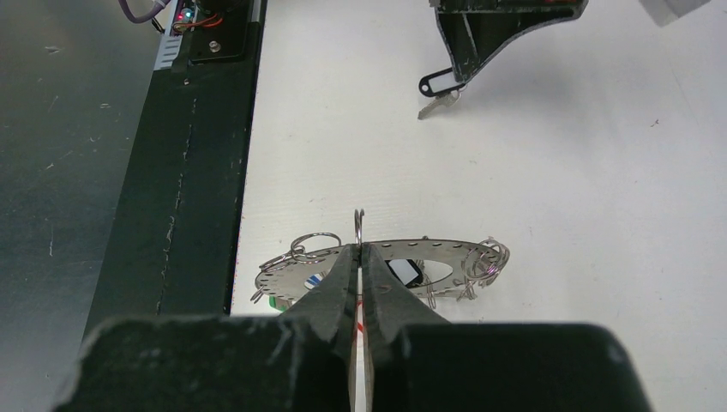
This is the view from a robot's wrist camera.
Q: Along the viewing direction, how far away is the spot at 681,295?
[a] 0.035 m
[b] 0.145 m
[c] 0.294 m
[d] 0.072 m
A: c
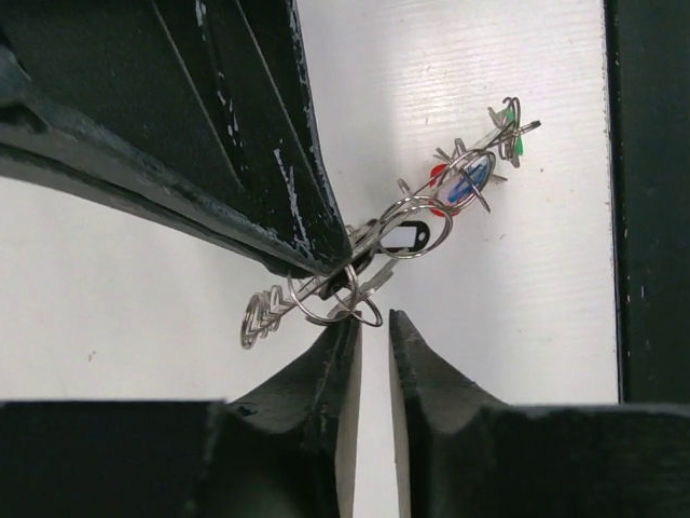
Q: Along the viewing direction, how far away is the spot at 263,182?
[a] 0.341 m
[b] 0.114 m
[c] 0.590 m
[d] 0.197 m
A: b
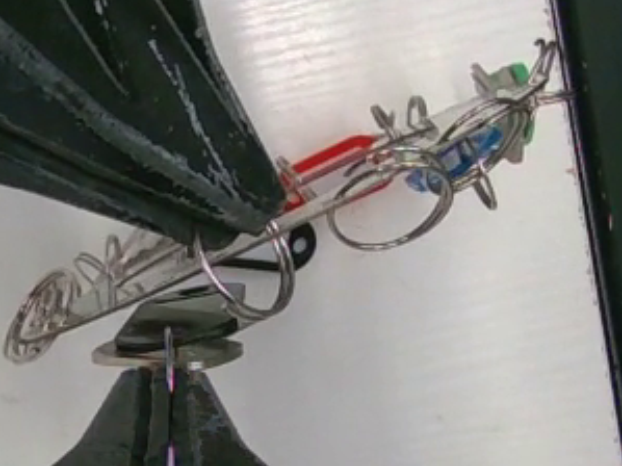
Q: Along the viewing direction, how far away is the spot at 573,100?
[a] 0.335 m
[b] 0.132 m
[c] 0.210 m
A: a
